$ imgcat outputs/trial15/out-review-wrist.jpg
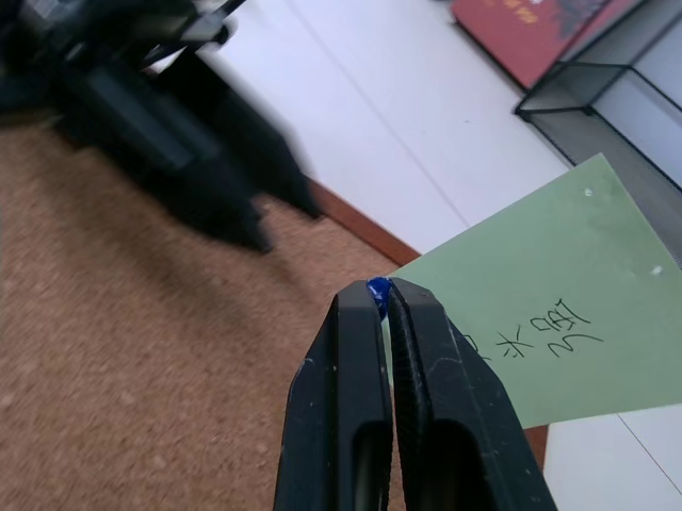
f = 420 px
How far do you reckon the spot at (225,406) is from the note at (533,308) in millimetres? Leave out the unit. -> 115
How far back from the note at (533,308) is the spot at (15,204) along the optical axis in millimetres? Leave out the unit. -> 49
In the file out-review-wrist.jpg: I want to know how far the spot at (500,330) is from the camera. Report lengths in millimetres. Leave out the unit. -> 128
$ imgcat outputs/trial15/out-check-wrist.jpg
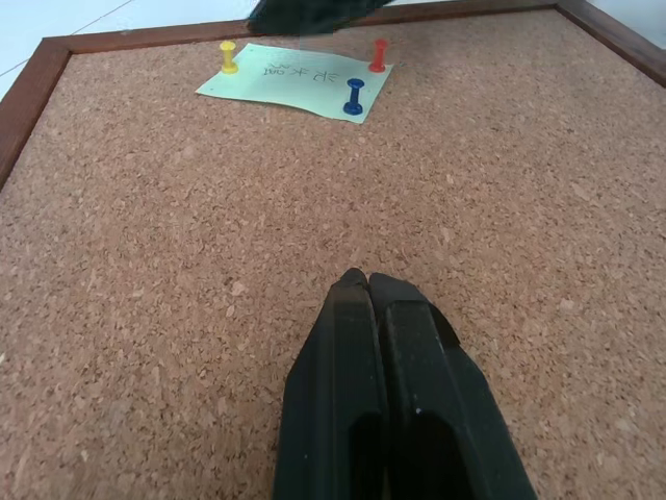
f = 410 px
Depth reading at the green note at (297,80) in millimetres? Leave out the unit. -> 177
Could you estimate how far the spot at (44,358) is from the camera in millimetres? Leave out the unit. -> 96
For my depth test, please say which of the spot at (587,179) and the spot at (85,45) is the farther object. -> spot at (85,45)
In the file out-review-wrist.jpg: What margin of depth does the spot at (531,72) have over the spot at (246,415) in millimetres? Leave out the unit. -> 352
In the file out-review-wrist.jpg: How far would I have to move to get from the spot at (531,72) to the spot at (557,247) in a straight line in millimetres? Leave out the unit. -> 489
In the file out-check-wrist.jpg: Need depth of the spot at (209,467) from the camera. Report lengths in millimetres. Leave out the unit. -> 81
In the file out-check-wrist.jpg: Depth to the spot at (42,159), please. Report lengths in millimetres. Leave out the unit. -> 147
